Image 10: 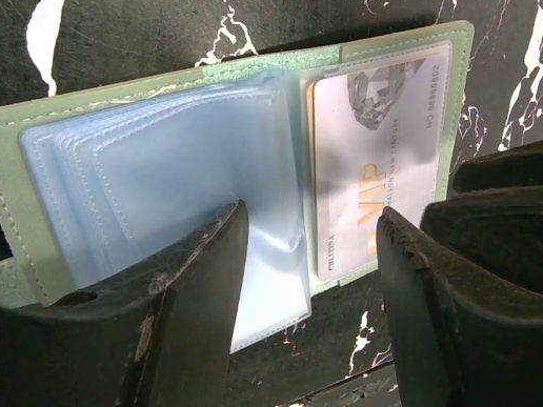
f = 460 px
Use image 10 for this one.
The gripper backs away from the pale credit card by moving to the left.
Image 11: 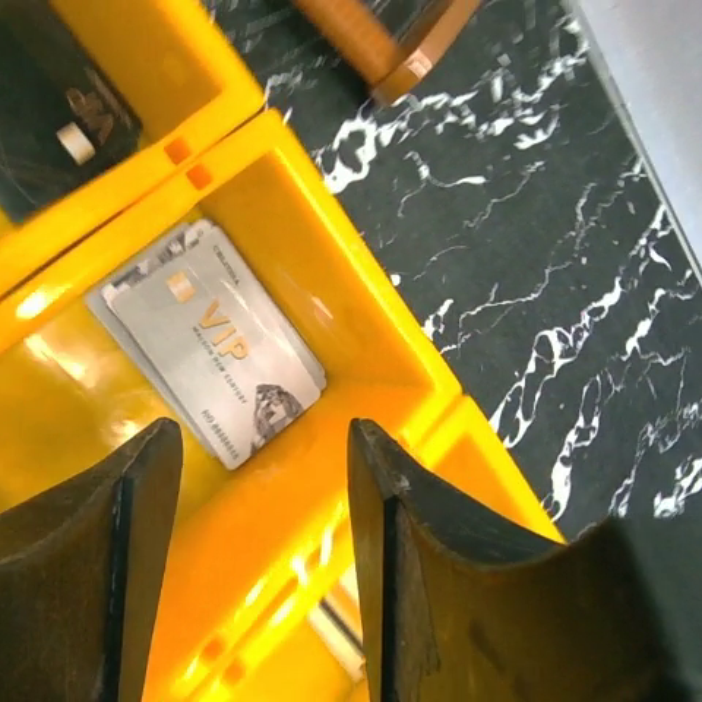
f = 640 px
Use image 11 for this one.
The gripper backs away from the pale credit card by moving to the right.
